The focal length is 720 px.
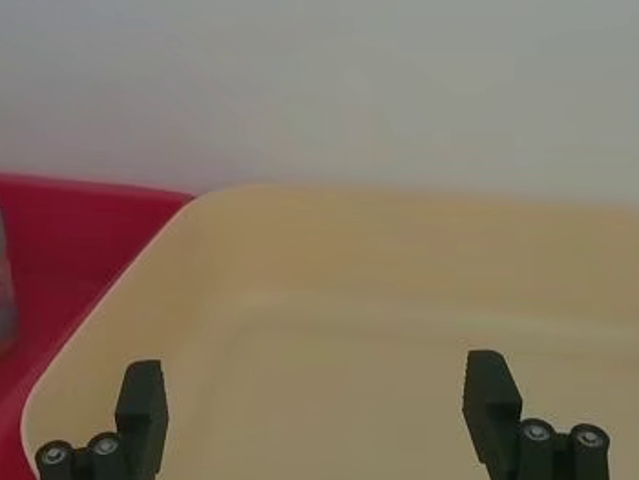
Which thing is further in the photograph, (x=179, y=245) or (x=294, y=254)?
(x=294, y=254)

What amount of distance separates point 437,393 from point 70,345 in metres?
0.192

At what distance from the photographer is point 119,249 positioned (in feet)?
1.443

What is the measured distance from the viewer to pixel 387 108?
0.395 meters

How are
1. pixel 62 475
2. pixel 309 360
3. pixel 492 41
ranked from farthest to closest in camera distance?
pixel 309 360 → pixel 492 41 → pixel 62 475

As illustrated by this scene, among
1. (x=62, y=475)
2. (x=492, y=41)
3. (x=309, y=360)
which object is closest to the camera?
(x=62, y=475)

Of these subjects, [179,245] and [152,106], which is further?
[152,106]

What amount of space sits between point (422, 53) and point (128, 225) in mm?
200

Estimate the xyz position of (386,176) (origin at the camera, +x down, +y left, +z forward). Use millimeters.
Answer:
(-37, -38, 415)

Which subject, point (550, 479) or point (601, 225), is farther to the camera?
point (601, 225)

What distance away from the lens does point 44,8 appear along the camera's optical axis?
0.413 metres

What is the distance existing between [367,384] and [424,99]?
0.509ft

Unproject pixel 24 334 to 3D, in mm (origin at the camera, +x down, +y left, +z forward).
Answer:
(55, 169, 405)

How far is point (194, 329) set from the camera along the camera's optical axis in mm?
401

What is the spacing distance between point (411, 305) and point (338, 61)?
15.0 centimetres

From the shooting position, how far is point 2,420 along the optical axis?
0.812 feet

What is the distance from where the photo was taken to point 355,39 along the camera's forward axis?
38.1cm

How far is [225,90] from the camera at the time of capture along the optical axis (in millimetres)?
413

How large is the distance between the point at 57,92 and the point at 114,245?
10.2 centimetres

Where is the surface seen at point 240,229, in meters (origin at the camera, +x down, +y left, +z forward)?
(-0.007, 0.047, 0.421)

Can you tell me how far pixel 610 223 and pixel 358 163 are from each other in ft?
0.458

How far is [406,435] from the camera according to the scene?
1.158 ft

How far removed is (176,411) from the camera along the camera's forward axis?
1.177ft
